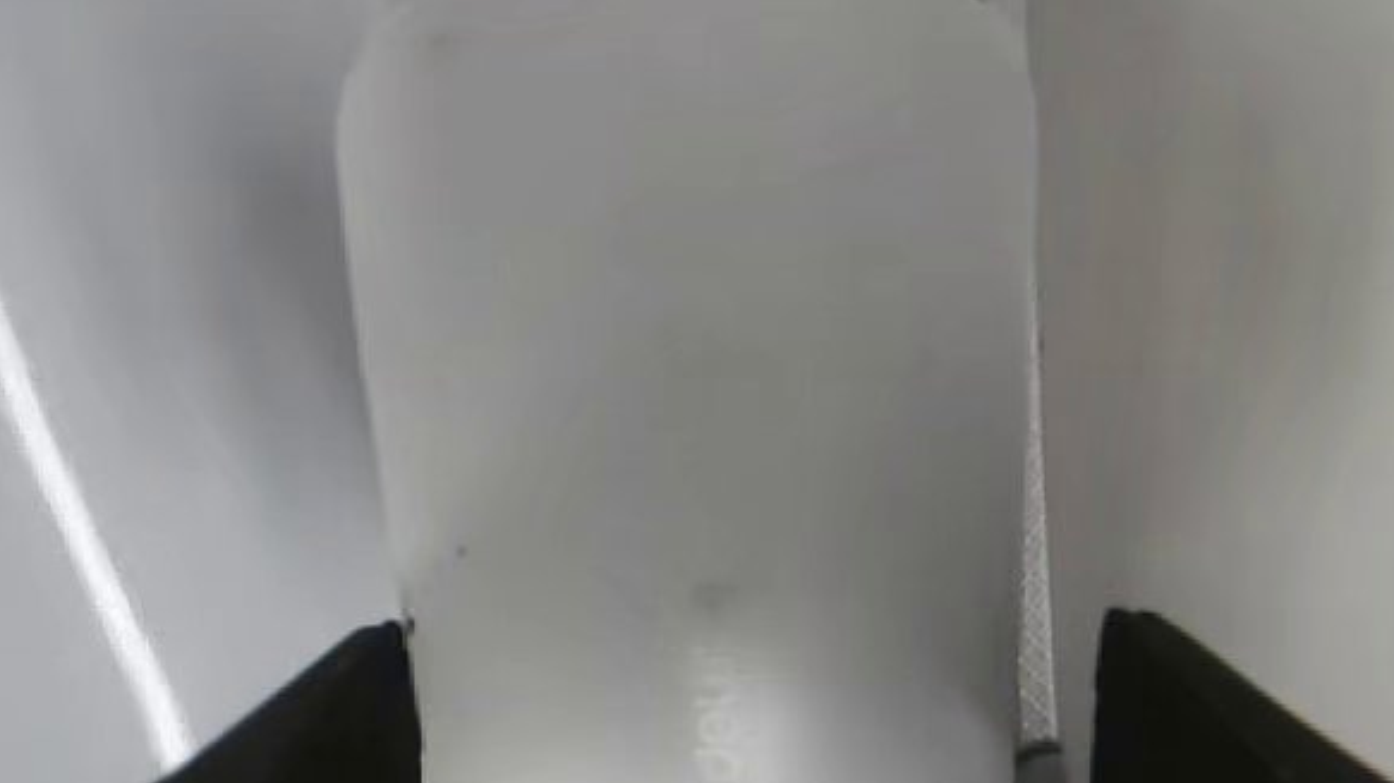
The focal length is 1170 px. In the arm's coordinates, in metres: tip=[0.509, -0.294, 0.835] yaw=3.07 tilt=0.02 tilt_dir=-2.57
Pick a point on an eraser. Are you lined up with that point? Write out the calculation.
Eraser: pixel (691, 448)
Going straight down, the gripper lands at: (744, 529)
Gap right in the picture ~ -0.006 m
Gap up in the picture ~ 0.026 m
Picture right, in the arm's axes = (cos(yaw), sin(yaw)) = (cos(3.07), sin(3.07)) = (-0.997, 0.072)
Picture up, in the arm's axes = (-sin(yaw), cos(yaw)) = (-0.072, -0.997)
Move = gap right * picture right + gap up * picture up = -0.006 * (-0.997, 0.072) + 0.026 * (-0.072, -0.997) = (0.004, -0.026) m
Goal = tip + move = (0.509, -0.294) + (0.004, -0.026) = (0.513, -0.320) m
Distance to move = sqrt(0.004**2 + (-0.026)**2) = 0.026 m
Lined up (within 0.02 m)? 0.026 >= 0.02, so no
